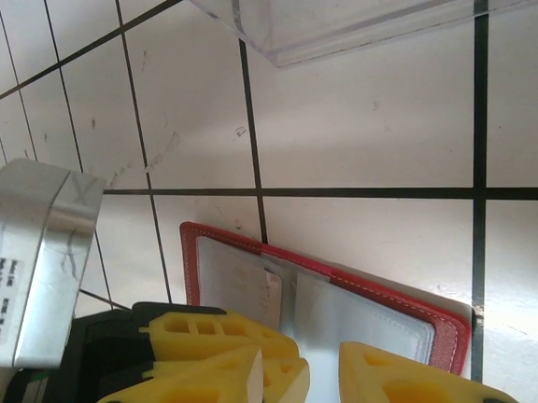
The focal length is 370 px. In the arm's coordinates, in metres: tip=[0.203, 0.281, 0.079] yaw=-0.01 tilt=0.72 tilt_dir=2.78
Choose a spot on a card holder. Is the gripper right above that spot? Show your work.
Card holder: at (367, 322)
Where the gripper would land: (409, 283)
Gap right in the picture ~ -0.014 m
Gap up in the picture ~ -0.019 m
Picture right, in the arm's axes = (cos(yaw), sin(yaw)) = (cos(-0.01), sin(-0.01)) = (1.000, -0.010)
Picture up, in the arm's axes = (-sin(yaw), cos(yaw)) = (0.010, 1.000)
Move = gap right * picture right + gap up * picture up = -0.014 * (1.000, -0.010) + (-0.019) * (0.010, 1.000) = (-0.014, -0.019) m
Target = tip + move = (0.203, 0.281) + (-0.014, -0.019) = (0.189, 0.262) m
Distance to move = sqrt((-0.014)**2 + (-0.019)**2) = 0.024 m
Lined up (within 0.02 m)? 0.024 >= 0.02, so no
